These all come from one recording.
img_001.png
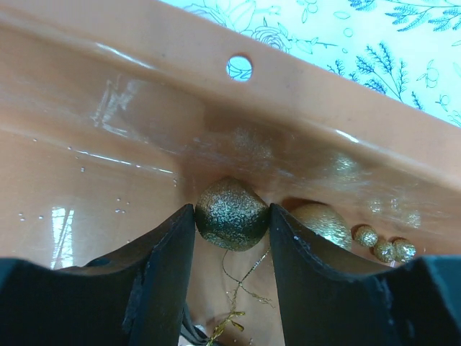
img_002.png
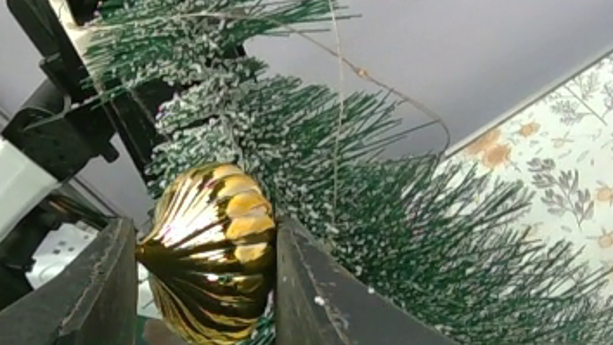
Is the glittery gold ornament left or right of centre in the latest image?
left
